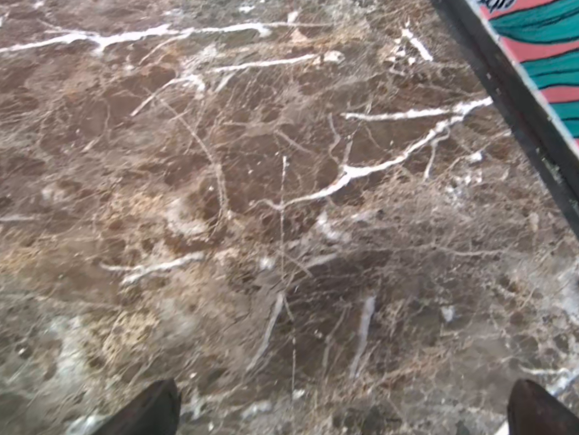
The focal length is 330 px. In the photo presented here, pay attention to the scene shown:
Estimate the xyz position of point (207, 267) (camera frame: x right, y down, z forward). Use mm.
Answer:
(-47, 28, 213)

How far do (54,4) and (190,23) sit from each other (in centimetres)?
12.3

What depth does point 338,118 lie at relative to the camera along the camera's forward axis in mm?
243

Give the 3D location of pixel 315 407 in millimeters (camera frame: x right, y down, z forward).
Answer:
(15, 92, 176)

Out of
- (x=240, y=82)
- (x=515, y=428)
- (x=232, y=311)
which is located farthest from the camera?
(x=240, y=82)

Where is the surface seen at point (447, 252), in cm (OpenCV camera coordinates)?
(9.9, 2.0, 19.6)

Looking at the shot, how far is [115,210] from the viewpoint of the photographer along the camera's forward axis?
23.6 centimetres

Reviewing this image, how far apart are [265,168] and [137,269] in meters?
0.096

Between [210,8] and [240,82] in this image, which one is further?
[210,8]

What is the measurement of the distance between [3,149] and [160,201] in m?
0.123

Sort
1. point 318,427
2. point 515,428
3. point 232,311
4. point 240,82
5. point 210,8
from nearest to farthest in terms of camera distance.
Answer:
1. point 515,428
2. point 318,427
3. point 232,311
4. point 240,82
5. point 210,8

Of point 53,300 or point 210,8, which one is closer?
point 53,300

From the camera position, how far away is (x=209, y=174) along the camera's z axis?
0.781 feet

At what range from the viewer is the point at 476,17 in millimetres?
316

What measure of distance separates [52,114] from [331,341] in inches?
9.93

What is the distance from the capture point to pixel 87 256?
8.91 inches

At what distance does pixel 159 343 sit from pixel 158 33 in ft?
0.761

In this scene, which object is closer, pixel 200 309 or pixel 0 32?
pixel 200 309

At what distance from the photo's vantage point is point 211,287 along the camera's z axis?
0.683 ft

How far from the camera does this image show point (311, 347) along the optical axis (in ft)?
0.615

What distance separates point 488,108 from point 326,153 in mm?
129

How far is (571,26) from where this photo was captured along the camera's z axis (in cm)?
23.2

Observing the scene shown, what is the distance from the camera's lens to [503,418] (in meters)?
0.160
